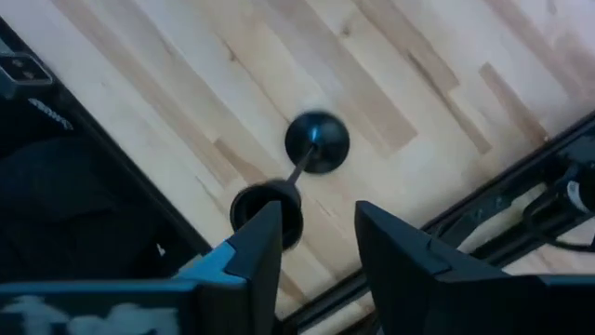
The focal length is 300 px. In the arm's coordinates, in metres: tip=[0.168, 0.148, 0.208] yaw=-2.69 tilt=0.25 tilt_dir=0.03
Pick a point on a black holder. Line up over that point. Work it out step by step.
Black holder: pixel (317, 136)
Spot straight below the gripper: (356, 132)
Gap right in the picture ~ -0.038 m
Gap up in the picture ~ -0.004 m
Picture right, in the arm's axes = (cos(yaw), sin(yaw)) = (cos(-2.69), sin(-2.69)) = (-0.900, -0.436)
Picture up, in the arm's axes = (-sin(yaw), cos(yaw)) = (0.436, -0.900)
Move = gap right * picture right + gap up * picture up = -0.038 * (-0.900, -0.436) + (-0.004) * (0.436, -0.900) = (0.032, 0.020) m
New position = tip + move = (0.168, 0.148) + (0.032, 0.020) = (0.200, 0.168) m
Length of the move = sqrt(0.032**2 + 0.020**2) = 0.038 m
Lined up before moving (within 0.02 m)? 0.038 >= 0.02, so no
